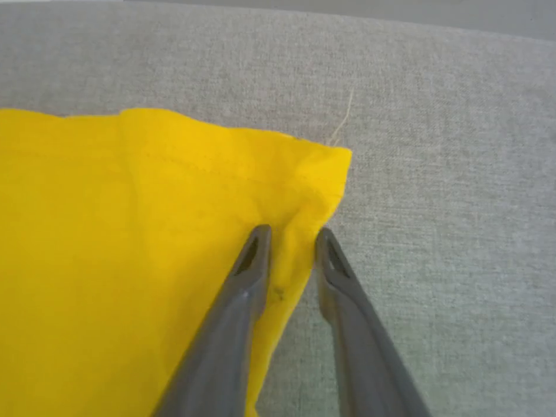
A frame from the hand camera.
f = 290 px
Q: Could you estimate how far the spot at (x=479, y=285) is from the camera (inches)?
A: 4.5 inches.
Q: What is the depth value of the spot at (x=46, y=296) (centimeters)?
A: 11.3 centimeters.
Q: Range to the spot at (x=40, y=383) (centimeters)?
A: 10.2 centimeters.
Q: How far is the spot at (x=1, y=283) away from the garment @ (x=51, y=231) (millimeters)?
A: 28 millimeters.
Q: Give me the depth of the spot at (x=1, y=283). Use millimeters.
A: 114 millimeters.
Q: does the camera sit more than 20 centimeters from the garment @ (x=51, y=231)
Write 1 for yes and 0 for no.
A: 0
